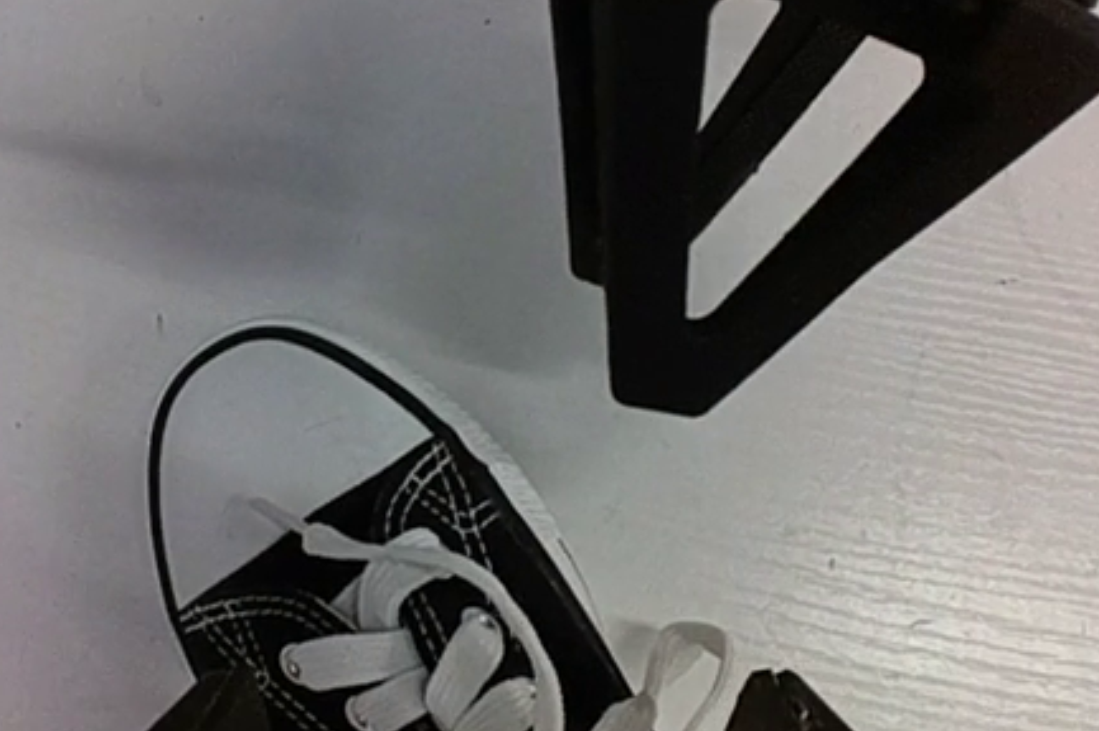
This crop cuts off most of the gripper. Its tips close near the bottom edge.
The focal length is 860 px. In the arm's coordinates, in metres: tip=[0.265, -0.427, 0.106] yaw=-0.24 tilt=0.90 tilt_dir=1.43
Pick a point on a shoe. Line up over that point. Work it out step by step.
Shoe: at (374, 562)
Spot straight below the gripper: (544, 697)
Gap right in the picture ≈ -0.032 m
Gap up in the picture ≈ 0.024 m
Picture right, in the arm's axes = (cos(yaw), sin(yaw)) = (cos(-0.24), sin(-0.24)) = (0.971, -0.238)
Picture up, in the arm's axes = (-sin(yaw), cos(yaw)) = (0.238, 0.971)
Move = gap right × picture right + gap up × picture up = -0.032 × (0.971, -0.238) + 0.024 × (0.238, 0.971) = (-0.025, 0.031) m
Target = tip + move = (0.265, -0.427) + (-0.025, 0.031) = (0.240, -0.396) m
Distance to move = √((-0.025)² + 0.031²) = 0.040 m
Lined up before the move (within 0.02 m)? 0.040 ≥ 0.02, so no
